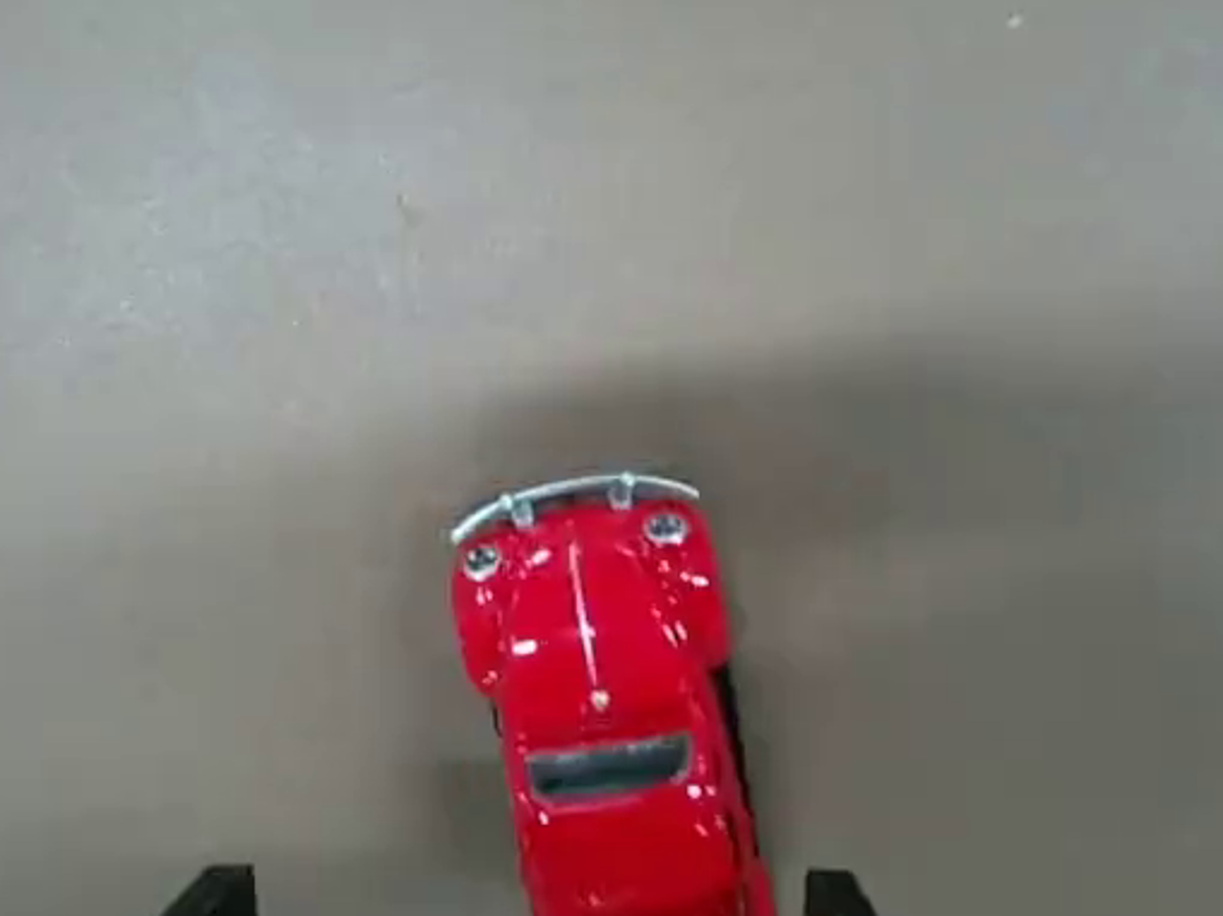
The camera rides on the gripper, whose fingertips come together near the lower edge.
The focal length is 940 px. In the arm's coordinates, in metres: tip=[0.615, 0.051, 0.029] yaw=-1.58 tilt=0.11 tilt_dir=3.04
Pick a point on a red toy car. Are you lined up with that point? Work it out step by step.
Red toy car: pixel (609, 763)
Spot straight below the gripper: (536, 883)
Gap right in the image ≈ 0.013 m
Gap up in the image ≈ 0.022 m
Image right, in the arm's axes = (cos(yaw), sin(yaw)) = (cos(-1.58), sin(-1.58)) = (-0.009, -1.000)
Image up, in the arm's axes = (-sin(yaw), cos(yaw)) = (1.000, -0.009)
Move = gap right * image right + gap up * image up = 0.013 * (-0.009, -1.000) + 0.022 * (1.000, -0.009) = (0.022, -0.013) m
New position = tip + move = (0.615, 0.051) + (0.022, -0.013) = (0.637, 0.038) m
Length of the move = sqrt(0.022^2 + (-0.013)^2) = 0.026 m
Lined up (within 0.02 m)? 0.026 >= 0.02, so no
